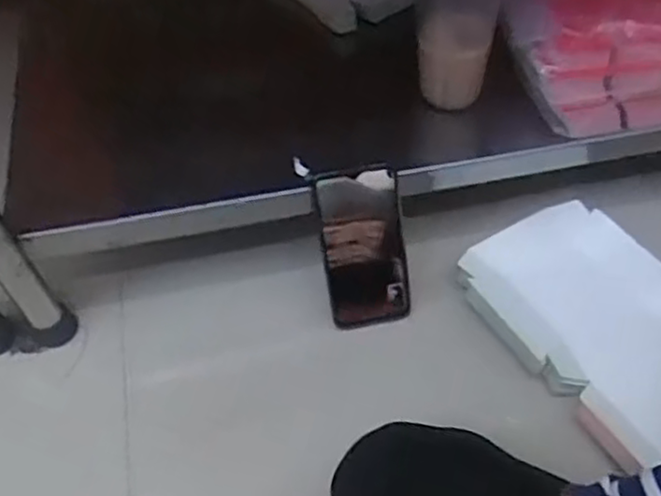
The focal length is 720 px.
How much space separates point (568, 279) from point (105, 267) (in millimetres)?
459

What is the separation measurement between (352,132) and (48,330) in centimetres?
41.6

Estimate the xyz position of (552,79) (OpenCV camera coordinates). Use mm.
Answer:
(199, -151, 638)

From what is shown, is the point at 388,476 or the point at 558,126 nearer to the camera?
the point at 388,476

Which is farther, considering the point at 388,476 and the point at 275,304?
the point at 275,304

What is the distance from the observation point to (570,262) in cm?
71.3

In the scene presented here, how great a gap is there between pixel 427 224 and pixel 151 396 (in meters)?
0.33

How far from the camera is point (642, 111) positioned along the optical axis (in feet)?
2.17

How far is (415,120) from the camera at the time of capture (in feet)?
2.83

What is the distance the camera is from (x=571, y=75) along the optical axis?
637 mm

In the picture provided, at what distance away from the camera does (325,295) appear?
70.0 cm

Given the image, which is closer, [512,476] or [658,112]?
[512,476]

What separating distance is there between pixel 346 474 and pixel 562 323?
266mm

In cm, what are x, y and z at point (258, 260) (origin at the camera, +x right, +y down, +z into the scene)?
(-6.9, 1.3, 72.3)

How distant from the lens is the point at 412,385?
2.292 ft

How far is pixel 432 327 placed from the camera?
690 millimetres

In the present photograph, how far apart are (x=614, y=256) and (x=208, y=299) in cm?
41.7

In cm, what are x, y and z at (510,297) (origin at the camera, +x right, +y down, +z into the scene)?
(17.6, 4.8, 68.7)

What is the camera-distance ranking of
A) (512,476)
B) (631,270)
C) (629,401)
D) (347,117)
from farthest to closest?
(347,117) → (631,270) → (629,401) → (512,476)

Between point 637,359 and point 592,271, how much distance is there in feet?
0.36

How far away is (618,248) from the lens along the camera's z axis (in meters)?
0.73

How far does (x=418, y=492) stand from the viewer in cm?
52.9

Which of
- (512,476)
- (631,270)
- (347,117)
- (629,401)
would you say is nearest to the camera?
(512,476)
